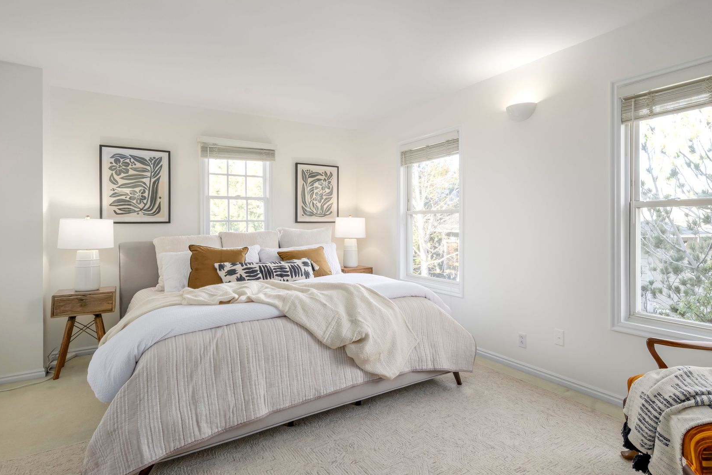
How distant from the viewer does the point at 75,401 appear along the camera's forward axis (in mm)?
2903

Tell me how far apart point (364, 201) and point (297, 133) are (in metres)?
1.16

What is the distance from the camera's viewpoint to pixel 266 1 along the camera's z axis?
2.25 m

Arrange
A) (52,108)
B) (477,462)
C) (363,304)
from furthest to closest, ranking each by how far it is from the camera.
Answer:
1. (52,108)
2. (363,304)
3. (477,462)

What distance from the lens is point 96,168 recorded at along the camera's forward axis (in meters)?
3.82

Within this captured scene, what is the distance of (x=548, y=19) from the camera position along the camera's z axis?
2431mm

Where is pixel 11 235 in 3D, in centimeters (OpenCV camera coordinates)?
(-261, -2, 321)

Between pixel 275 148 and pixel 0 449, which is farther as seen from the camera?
pixel 275 148

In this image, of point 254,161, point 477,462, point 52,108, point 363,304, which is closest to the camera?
point 477,462

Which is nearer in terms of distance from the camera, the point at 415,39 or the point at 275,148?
the point at 415,39

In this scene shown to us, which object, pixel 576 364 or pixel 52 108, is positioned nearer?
pixel 576 364

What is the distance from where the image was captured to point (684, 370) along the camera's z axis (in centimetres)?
178

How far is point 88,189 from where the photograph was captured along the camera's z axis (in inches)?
150

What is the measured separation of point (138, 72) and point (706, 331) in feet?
14.2

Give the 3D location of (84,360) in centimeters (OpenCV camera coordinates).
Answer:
(-236, 106, 373)

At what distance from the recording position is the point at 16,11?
94.9 inches

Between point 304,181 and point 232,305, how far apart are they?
8.91ft

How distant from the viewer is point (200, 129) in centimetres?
429

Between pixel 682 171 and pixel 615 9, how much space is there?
3.44 feet

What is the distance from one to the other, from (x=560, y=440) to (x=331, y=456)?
4.10 ft

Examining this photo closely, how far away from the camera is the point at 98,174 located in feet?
12.6

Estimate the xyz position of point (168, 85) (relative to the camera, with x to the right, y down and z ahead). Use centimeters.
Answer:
(-167, -137, 367)

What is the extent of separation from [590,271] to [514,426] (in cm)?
116
